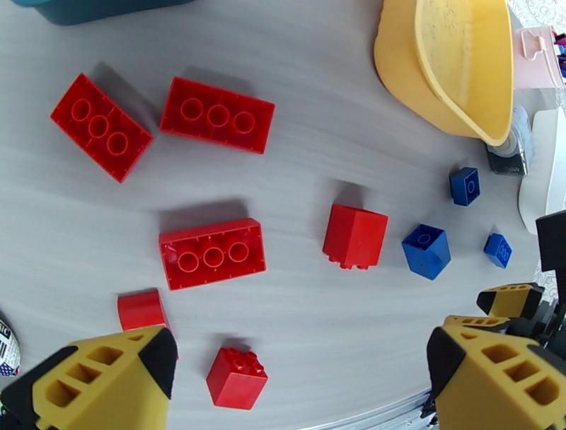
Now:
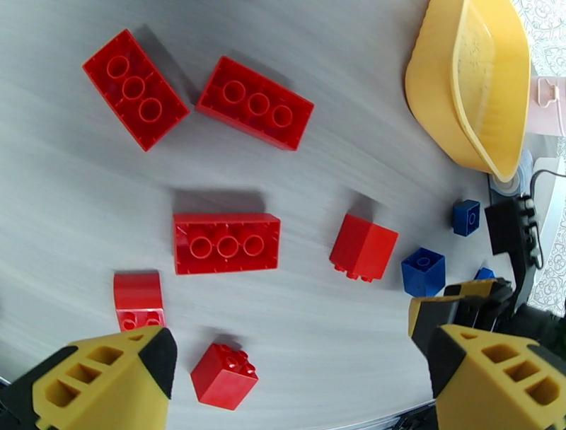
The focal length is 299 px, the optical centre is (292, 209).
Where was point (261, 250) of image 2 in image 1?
[246, 255]
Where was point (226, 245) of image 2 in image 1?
[212, 256]
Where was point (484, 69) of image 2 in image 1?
[461, 31]
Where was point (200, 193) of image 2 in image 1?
[182, 210]
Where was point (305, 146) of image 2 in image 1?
[277, 145]
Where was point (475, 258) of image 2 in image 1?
[482, 225]
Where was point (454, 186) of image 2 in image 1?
[447, 156]
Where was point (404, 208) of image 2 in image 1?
[395, 187]
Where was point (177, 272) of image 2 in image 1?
[171, 288]
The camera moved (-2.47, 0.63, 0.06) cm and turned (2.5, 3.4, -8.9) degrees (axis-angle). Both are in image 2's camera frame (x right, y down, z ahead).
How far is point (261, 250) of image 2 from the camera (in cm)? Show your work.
Match in image 1: (246, 255)
Lens distortion: small
Corrected for the turn = (246, 255) rotated by (-2.5, -3.4, 8.9) degrees = (220, 260)
Shift in x = 220 - 261 = -41 px
Pixels from centre = 220 - 292 = -72 px
Depth = (focal length × move right - pixels from centre × move ahead) / shift = (299 × (-2.47) - (-72) × 0.06) / (-41) = (-738.53 - (-4.32)) / (-41) = -734.21 / (-41) = 17.9 cm
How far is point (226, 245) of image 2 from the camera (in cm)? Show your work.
Match in image 1: (212, 256)
Lens distortion: small
Corrected for the turn = (212, 256) rotated by (-2.5, -3.4, 8.9) degrees = (185, 256)
Shift in x = 185 - 226 = -41 px
Pixels from centre = 185 - 292 = -107 px
Depth = (focal length × move right - pixels from centre × move ahead) / shift = (299 × (-2.47) - (-107) × 0.06) / (-41) = (-738.53 - (-6.42)) / (-41) = -732.11 / (-41) = 17.9 cm
